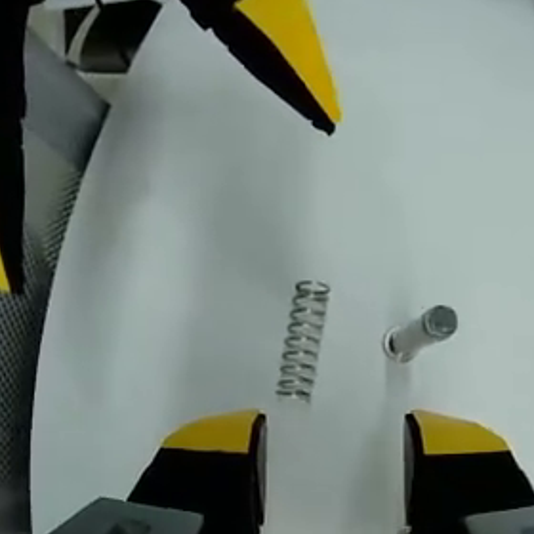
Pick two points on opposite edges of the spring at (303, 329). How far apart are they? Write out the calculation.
True size ≈ 5.4 cm
Endpoints: (293, 397), (312, 280)
Apparent size = √((312 − 293)² + (397 − 280)²) = 119 px
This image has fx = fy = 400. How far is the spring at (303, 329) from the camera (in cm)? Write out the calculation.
Depth = focal length × true size ÷ apparent size = 400 × 5.4 ÷ 119 = 18.2 cm
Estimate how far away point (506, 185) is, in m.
0.22
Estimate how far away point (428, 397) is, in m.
0.17
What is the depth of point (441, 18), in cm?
27.5
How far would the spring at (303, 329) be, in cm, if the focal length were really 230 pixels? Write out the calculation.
Depth = focal length × true size ÷ apparent size = 230 × 5.4 ÷ 119 = 10.4 cm
